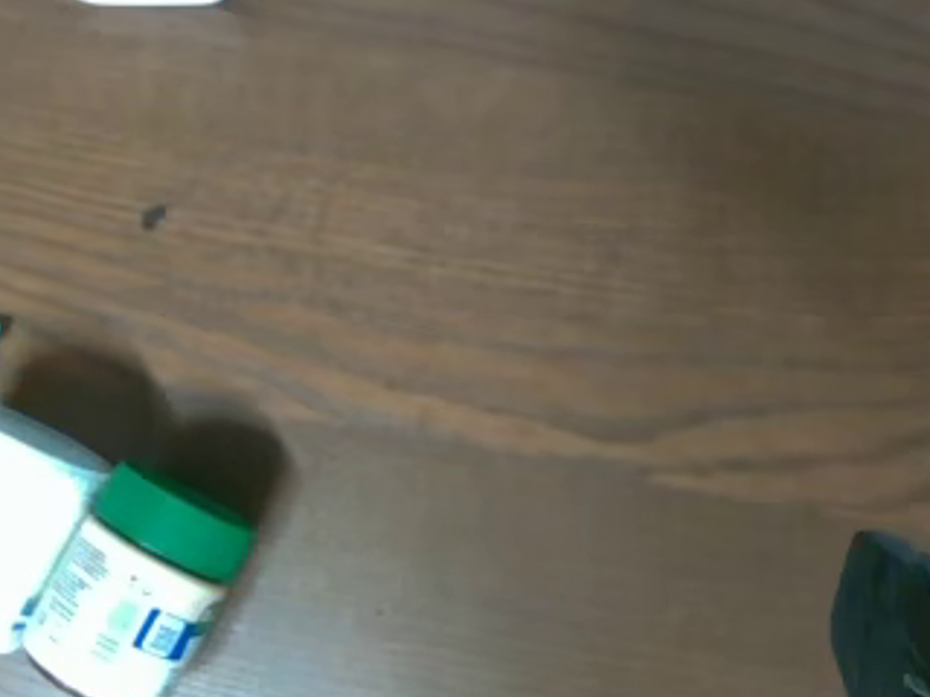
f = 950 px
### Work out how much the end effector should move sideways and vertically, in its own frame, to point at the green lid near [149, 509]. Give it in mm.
79 mm to the left, 170 mm down

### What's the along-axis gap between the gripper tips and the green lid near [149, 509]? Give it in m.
0.232 m

